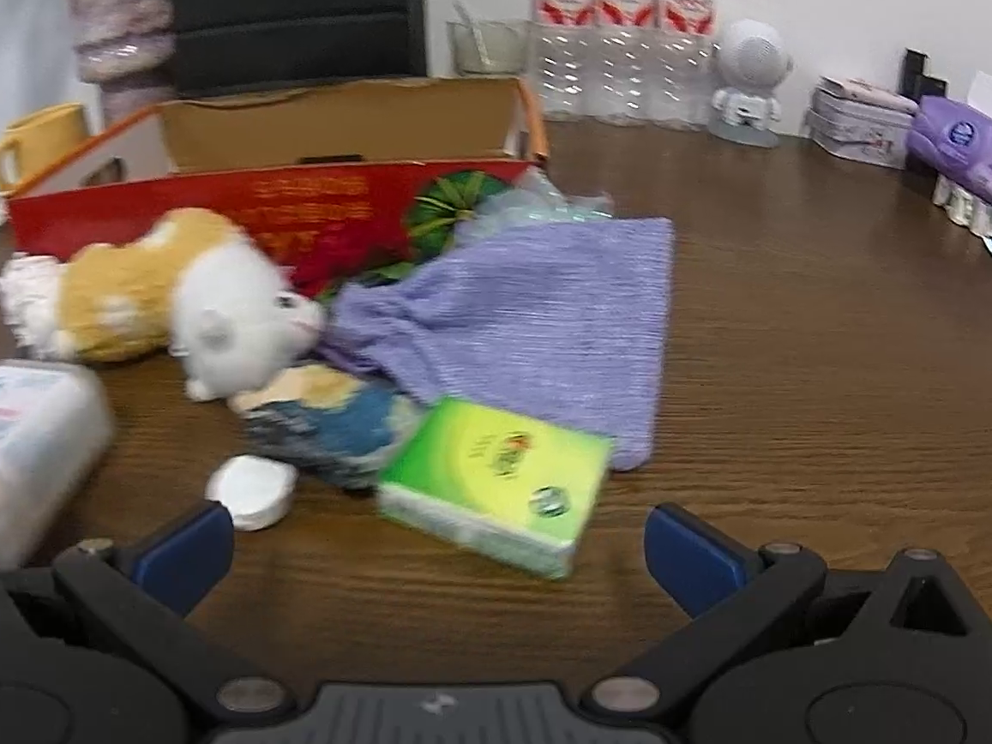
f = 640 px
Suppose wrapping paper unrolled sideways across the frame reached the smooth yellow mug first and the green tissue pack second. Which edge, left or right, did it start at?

left

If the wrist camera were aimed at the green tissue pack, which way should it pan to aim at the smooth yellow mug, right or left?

left

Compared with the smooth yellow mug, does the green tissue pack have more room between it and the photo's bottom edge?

no

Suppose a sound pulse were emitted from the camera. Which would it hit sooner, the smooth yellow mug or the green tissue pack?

the green tissue pack

